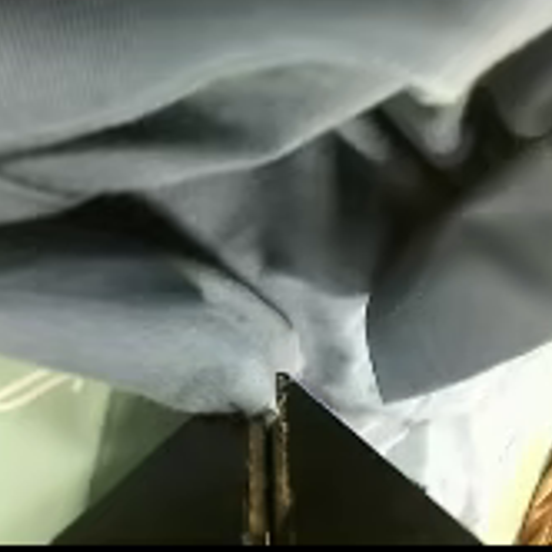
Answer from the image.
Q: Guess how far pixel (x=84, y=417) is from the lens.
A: 20.3 cm
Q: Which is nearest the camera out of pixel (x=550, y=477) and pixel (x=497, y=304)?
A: pixel (x=497, y=304)
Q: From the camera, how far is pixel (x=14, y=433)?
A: 18.6 cm
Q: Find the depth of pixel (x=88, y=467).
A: 21.1 cm
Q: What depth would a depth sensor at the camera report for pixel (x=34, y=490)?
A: 19.8 cm
